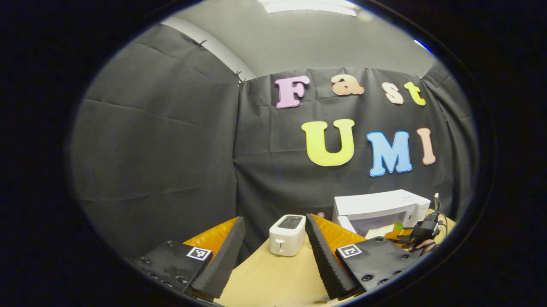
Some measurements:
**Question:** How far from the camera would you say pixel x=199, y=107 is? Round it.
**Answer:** 71 cm

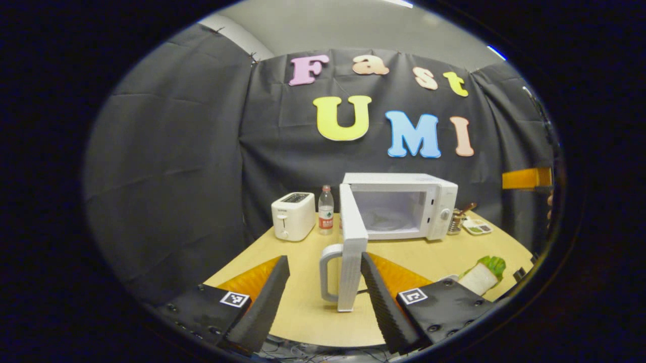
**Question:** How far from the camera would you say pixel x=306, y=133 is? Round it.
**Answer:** 88 cm

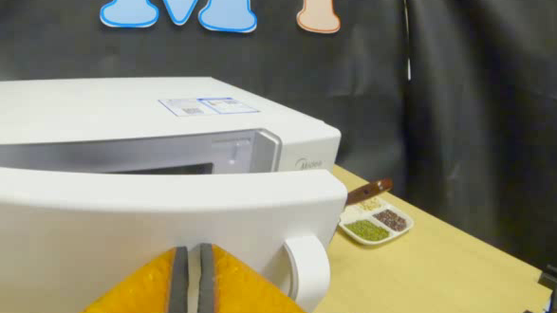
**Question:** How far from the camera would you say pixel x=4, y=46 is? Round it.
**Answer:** 32 cm

